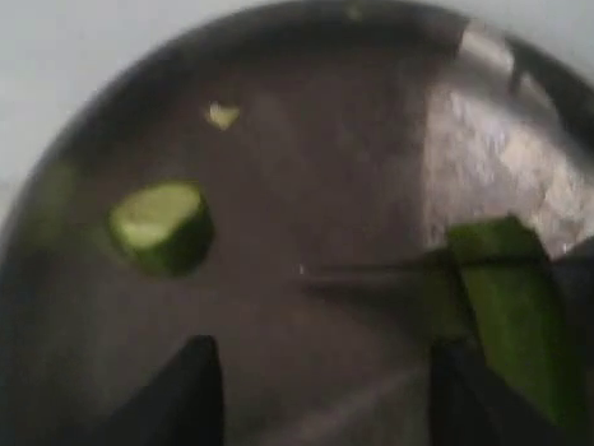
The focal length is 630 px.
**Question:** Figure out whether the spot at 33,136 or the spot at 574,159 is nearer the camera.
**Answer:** The spot at 33,136

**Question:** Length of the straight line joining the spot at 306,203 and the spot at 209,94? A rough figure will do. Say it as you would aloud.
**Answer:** Five centimetres

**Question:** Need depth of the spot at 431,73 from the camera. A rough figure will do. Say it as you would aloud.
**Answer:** Twenty-three centimetres

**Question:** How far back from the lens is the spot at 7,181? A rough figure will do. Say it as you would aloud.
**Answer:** Seventeen centimetres

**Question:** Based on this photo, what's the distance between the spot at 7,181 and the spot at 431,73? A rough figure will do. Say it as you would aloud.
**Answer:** Fifteen centimetres

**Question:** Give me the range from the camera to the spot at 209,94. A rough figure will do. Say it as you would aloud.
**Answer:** Twenty centimetres

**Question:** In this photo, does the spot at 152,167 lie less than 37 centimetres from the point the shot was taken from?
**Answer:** Yes

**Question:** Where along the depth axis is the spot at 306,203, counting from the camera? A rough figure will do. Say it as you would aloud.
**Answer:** Twenty centimetres

